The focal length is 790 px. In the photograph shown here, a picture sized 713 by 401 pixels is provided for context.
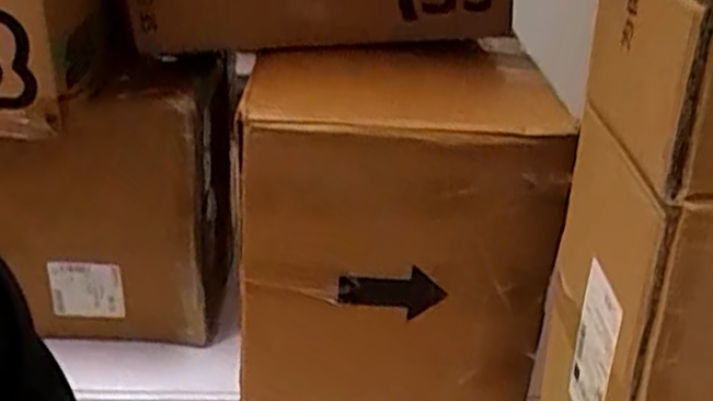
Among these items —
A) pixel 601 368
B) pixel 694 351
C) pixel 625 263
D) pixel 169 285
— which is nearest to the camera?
pixel 694 351

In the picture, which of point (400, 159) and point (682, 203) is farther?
point (400, 159)

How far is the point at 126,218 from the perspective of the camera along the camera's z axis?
0.849 metres

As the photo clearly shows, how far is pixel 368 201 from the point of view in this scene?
72.5 cm

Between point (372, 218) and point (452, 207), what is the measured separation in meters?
0.077

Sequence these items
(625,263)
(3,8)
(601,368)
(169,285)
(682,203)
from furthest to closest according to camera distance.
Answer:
1. (169,285)
2. (625,263)
3. (3,8)
4. (601,368)
5. (682,203)

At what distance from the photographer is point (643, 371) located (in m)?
0.487

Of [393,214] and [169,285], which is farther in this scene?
[169,285]

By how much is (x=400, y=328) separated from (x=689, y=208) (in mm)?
397

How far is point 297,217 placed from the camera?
731 millimetres

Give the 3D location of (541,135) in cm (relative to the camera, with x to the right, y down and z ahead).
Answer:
(16.1, -5.7, 68.0)

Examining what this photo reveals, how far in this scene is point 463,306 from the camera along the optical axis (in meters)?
0.763

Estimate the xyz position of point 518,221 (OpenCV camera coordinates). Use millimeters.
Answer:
(146, 19, 702)

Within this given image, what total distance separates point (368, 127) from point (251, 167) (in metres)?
0.114

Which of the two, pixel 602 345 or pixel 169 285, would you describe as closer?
pixel 602 345

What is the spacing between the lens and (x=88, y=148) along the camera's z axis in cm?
80.6

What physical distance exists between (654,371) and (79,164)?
0.594 meters

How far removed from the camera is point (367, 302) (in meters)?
0.767

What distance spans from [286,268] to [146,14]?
0.301 m

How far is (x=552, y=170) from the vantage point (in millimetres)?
704

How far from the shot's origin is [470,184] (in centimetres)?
69.1

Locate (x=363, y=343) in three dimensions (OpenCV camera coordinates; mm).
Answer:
(7, 147, 809)

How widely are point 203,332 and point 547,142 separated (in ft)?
1.530
